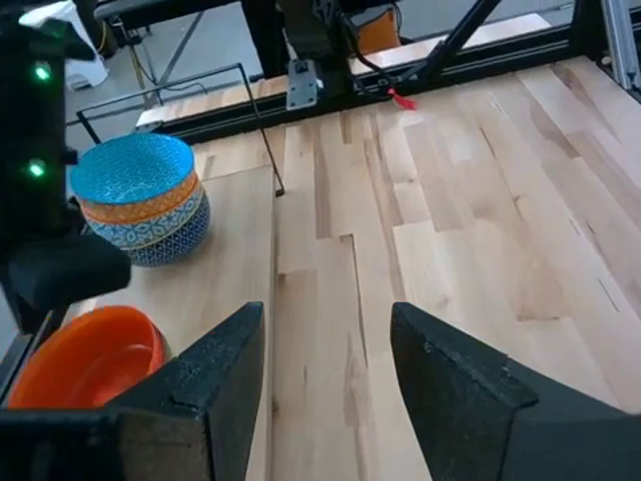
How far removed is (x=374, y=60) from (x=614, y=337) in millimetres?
591

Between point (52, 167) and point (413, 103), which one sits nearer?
point (52, 167)

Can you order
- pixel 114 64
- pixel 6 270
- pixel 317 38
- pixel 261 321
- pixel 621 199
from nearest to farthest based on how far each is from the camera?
pixel 261 321, pixel 6 270, pixel 621 199, pixel 317 38, pixel 114 64

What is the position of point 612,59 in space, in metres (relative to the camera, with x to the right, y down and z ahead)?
(0.390, -0.243, 0.608)

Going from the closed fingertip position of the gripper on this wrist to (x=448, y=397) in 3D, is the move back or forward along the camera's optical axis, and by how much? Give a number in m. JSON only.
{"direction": "back", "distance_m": 0.033}

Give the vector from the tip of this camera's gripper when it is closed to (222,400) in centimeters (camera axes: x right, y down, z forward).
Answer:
(-1.7, 0.4, -4.6)

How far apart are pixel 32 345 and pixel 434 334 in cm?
51.8

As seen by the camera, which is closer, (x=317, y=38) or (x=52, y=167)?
(x=52, y=167)

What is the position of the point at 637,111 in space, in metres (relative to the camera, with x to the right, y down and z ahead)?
(0.378, -0.154, 0.543)

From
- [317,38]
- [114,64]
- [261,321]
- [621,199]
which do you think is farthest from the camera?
[114,64]

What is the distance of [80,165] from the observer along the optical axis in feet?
1.35

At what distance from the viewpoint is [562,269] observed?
1.359ft

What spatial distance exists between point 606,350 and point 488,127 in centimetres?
32.8

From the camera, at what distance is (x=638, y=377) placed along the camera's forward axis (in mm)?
337

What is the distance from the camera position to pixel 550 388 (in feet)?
0.22

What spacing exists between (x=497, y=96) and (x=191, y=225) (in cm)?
46.8

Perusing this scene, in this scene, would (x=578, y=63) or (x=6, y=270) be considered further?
(x=578, y=63)

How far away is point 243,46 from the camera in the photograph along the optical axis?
125.33 inches

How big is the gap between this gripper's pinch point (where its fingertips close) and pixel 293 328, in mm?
327

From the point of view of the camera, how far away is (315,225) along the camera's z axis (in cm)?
52.4

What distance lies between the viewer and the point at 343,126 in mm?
664

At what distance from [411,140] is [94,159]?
1.306ft

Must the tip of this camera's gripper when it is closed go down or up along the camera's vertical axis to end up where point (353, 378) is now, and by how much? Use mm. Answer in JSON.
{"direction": "down", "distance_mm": 101}

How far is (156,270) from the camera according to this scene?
466 mm

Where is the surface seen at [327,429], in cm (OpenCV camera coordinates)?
(0.6, 15.5, 35.4)

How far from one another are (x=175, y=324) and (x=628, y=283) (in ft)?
1.34

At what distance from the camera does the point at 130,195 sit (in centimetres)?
39.7
